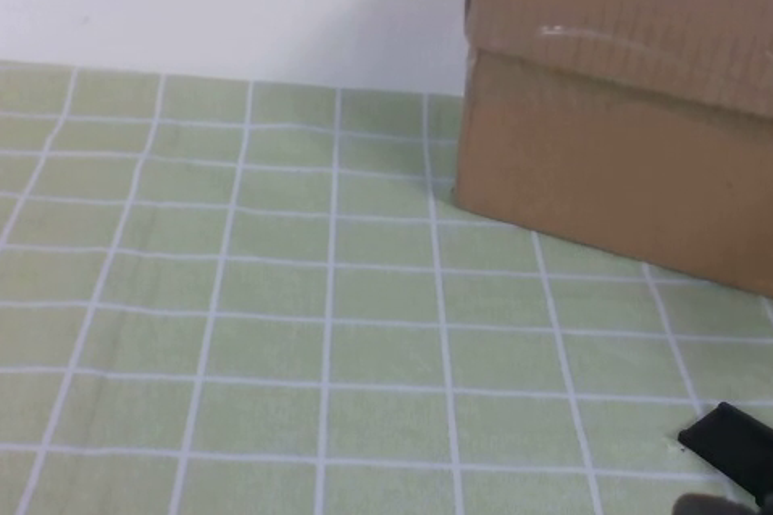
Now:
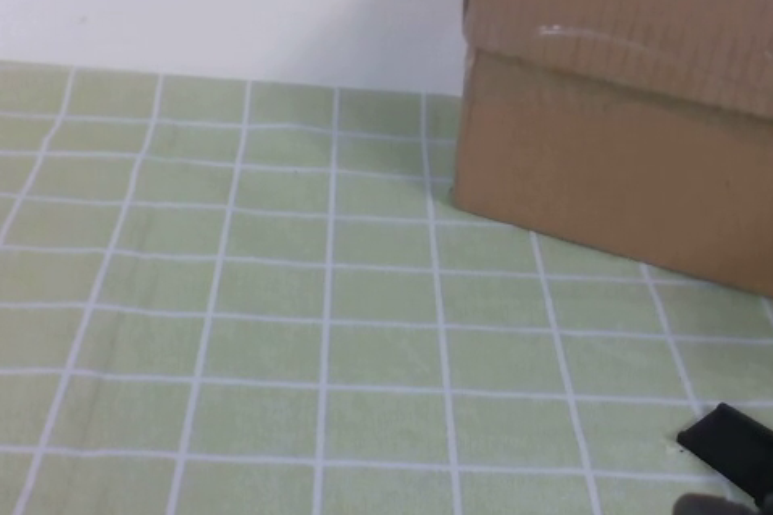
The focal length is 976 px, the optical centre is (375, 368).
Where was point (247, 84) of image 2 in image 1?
[249, 84]
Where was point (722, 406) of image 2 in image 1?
[723, 405]
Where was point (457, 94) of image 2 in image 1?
[459, 94]
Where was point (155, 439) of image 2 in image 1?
[158, 438]
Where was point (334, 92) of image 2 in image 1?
[336, 93]
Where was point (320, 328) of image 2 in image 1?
[322, 327]
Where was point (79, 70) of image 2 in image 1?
[82, 70]
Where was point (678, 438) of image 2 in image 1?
[679, 437]
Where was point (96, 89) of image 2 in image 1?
[98, 89]
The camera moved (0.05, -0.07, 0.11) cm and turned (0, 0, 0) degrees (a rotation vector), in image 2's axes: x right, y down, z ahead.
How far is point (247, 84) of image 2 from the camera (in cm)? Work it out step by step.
Match in image 1: (249, 84)
Lens distortion: small
Corrected for the turn = (249, 84) rotated by (0, 0, 0) degrees = (249, 84)
Disparity in x = 249 − 247 = 2 px, too small to triangulate
Depth by eye ≈ 55.2 cm
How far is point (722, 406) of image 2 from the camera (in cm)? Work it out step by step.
Match in image 1: (723, 405)
Lens distortion: small
Corrected for the turn = (723, 405) rotated by (0, 0, 0) degrees = (723, 405)
Disparity in x = 723 − 722 = 1 px, too small to triangulate
Depth by eye ≈ 37.3 cm
